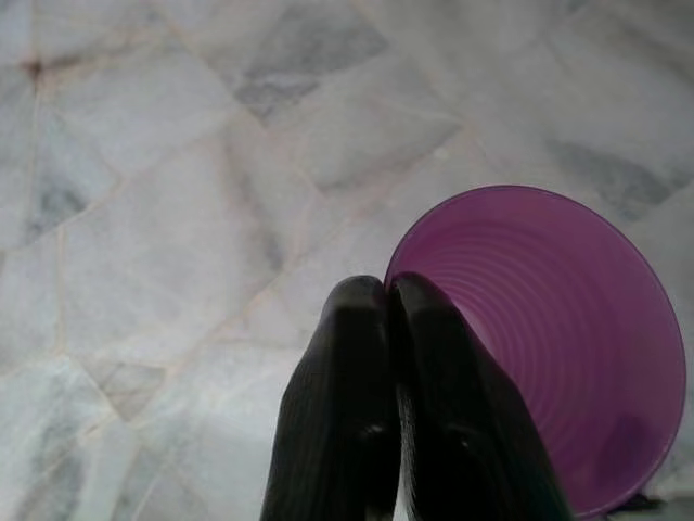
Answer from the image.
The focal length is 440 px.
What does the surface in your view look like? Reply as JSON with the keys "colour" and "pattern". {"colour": "white and grey", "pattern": "irregular marble-like patches with thin veins"}
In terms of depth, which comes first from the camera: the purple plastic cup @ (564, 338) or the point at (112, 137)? The purple plastic cup @ (564, 338)
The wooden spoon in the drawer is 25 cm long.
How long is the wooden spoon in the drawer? 25 cm
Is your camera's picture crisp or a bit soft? The picture is a bit soft, with little fine detail.
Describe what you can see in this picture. Two dark gripper fingers are at the rim of a purple cup with rings inside it, above a pale, marble-like surface with grey patches.
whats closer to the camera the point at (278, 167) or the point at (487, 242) The point at (487, 242)
